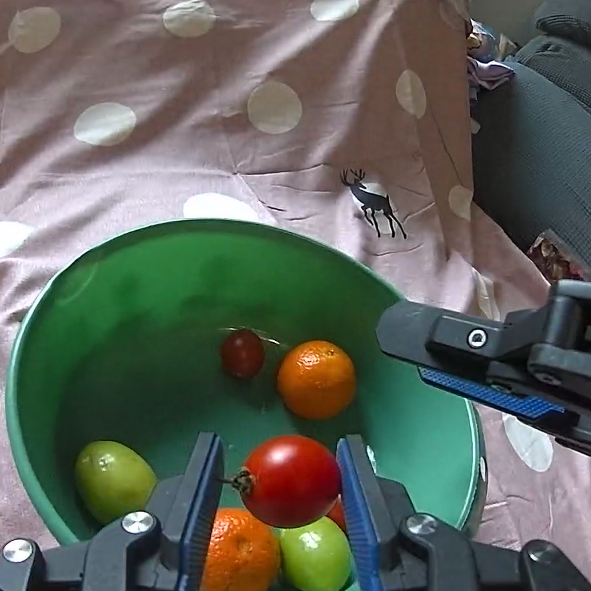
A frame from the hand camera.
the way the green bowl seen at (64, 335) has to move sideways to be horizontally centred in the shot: right.
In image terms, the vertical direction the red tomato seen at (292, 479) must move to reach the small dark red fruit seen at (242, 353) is up.
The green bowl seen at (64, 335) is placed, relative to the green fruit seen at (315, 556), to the left in this shot.
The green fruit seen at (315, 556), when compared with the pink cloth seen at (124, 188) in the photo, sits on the right.
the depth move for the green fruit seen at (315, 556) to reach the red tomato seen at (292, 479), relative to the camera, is closer
